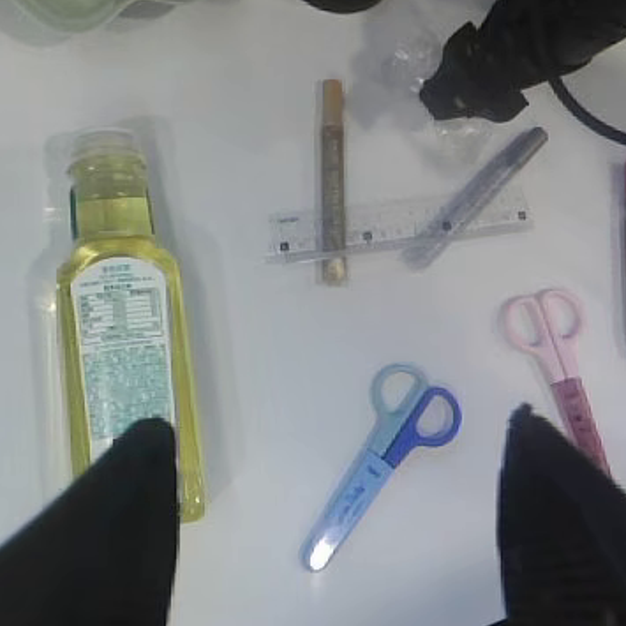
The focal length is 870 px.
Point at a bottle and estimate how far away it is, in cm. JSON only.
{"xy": [120, 332], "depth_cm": 40.8}
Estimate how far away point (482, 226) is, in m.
0.53
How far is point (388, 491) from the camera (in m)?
0.47
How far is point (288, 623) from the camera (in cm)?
44.4
